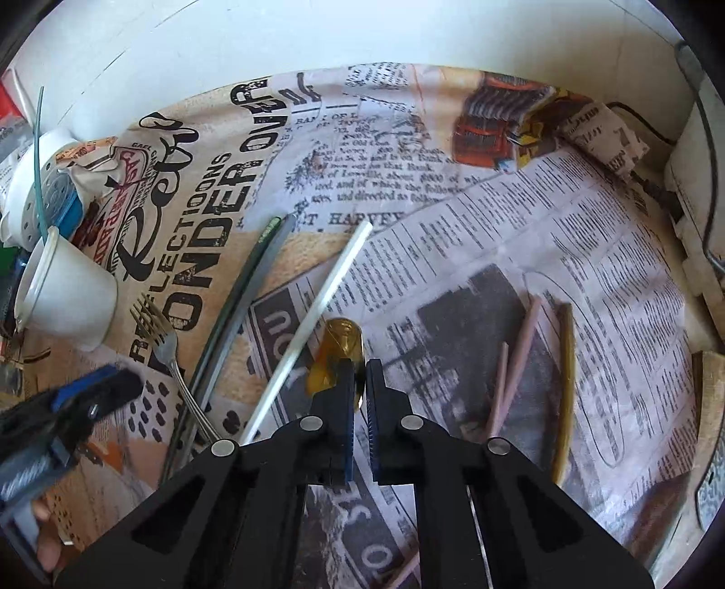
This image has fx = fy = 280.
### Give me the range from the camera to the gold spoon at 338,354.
About 11.9cm.

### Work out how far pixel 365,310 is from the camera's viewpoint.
About 14.4cm.

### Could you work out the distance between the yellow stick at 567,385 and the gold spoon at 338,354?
About 11.4cm.

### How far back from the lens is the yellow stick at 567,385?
About 10.4cm.

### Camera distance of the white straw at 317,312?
About 14.5cm.

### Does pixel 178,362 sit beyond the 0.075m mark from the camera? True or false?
True.

